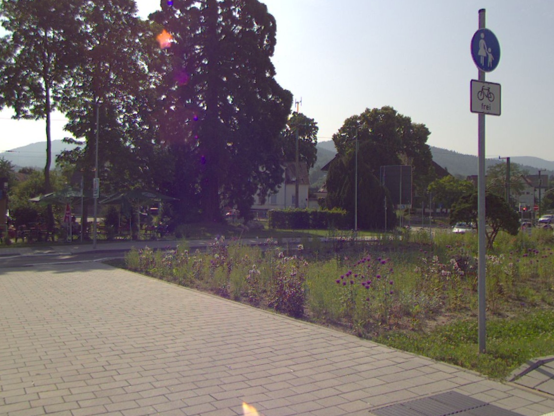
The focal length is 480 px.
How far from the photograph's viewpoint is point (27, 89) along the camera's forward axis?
31.6 m

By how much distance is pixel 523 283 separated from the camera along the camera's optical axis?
9625mm

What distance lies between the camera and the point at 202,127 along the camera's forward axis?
37.8 m

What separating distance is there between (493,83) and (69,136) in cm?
3043

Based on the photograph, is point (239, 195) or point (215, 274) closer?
point (215, 274)

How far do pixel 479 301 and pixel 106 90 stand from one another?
2880 cm

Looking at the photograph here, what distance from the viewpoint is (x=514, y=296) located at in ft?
29.6

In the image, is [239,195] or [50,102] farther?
[239,195]

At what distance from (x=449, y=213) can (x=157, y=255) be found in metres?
10.9

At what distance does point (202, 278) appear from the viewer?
10.3m

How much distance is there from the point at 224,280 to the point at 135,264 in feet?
13.3

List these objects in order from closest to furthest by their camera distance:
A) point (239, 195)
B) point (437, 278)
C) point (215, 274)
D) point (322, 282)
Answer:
point (322, 282), point (215, 274), point (437, 278), point (239, 195)

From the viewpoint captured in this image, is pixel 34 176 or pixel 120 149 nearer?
pixel 120 149

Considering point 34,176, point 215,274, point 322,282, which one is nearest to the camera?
point 322,282

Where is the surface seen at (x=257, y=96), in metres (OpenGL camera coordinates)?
(-1.64, 8.57, -38.92)

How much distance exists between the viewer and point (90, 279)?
10.2 m

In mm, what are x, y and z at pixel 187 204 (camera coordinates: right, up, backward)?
(-7832, 278, -41689)

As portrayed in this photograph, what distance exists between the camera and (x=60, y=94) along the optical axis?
3036 centimetres

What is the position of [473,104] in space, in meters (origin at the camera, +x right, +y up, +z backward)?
(1.89, 0.97, -5.01)

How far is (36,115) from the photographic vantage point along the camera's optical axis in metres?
29.3

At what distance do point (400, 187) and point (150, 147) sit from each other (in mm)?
34181

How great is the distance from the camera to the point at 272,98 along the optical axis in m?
41.5

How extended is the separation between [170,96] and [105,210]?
422 inches
